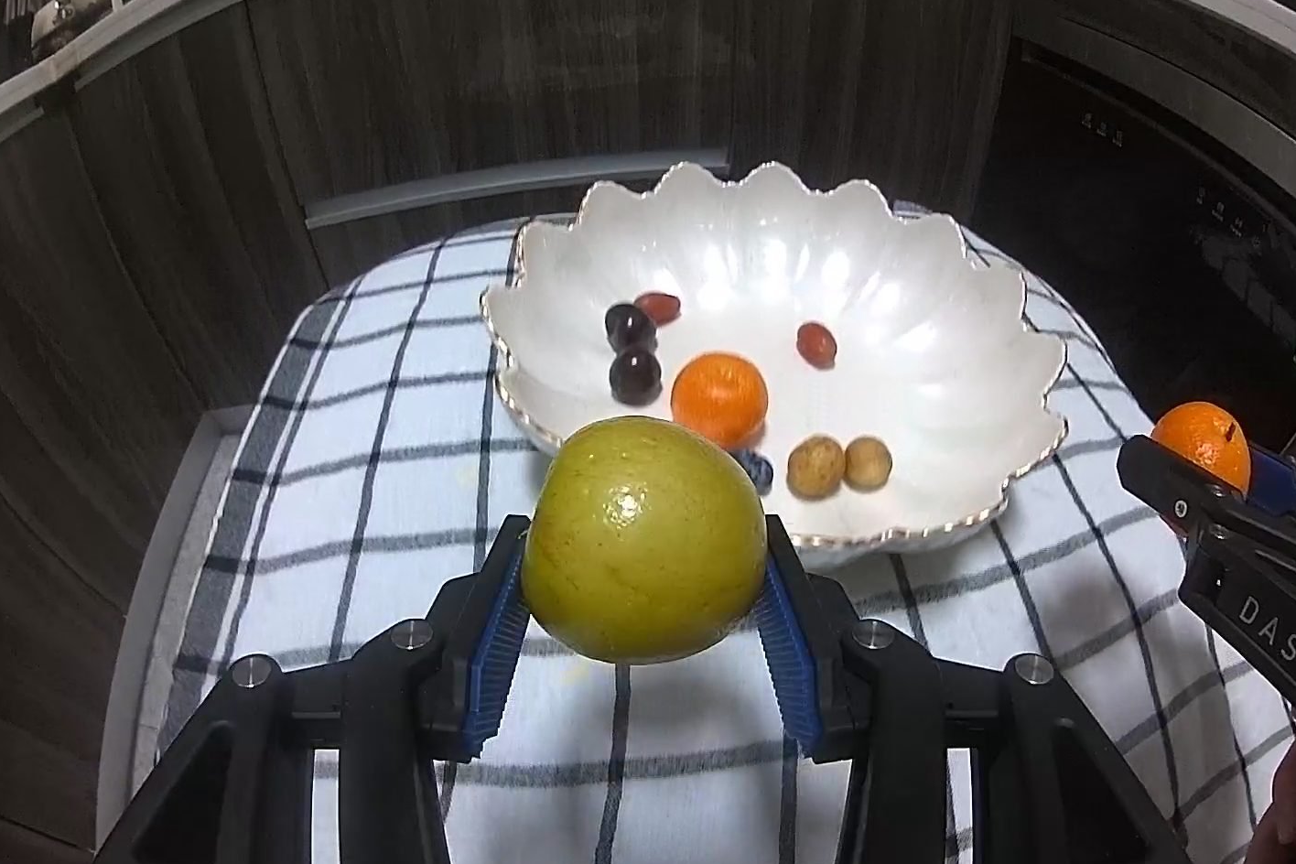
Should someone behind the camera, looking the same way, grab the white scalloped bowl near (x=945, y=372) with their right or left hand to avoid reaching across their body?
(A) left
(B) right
(B) right
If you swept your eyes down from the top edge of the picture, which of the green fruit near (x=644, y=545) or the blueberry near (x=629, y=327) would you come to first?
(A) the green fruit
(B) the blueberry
(B) the blueberry
